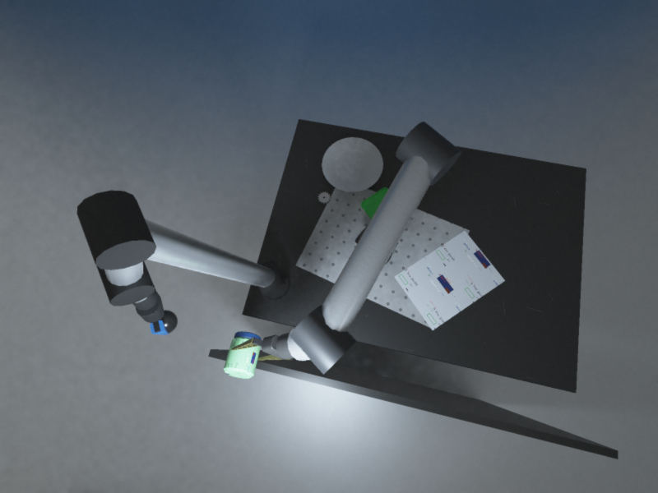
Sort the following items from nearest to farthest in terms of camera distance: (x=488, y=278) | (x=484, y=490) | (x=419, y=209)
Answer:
(x=488, y=278) < (x=419, y=209) < (x=484, y=490)

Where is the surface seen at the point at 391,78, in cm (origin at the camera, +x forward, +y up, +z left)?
(242.3, 112.5, -42.1)

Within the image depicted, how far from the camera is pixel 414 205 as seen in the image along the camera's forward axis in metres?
0.743

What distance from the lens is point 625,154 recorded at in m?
2.194

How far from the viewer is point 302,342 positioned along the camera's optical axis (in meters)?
0.705

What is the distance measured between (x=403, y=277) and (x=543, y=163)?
67.0cm

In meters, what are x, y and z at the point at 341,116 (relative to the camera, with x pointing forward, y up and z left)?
(2.360, 0.849, -0.083)

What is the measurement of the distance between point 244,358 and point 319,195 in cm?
64.2

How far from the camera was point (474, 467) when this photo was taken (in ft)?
5.816

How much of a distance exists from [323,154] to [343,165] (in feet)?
0.298

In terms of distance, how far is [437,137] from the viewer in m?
0.743

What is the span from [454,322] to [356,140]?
0.729 m

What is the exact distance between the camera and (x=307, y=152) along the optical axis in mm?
1368

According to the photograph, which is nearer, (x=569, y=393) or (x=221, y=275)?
(x=221, y=275)

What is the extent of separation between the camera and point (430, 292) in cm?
119.9

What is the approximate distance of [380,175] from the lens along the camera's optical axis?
1301mm

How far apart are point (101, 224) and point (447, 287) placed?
3.327 feet

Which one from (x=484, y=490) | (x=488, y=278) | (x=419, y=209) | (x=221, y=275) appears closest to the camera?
(x=221, y=275)

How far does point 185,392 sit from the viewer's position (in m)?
1.932

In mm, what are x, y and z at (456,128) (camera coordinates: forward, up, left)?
(2296, 748, -805)

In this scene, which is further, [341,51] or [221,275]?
[341,51]

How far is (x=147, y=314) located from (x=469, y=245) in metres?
0.995

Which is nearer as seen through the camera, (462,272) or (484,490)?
(462,272)
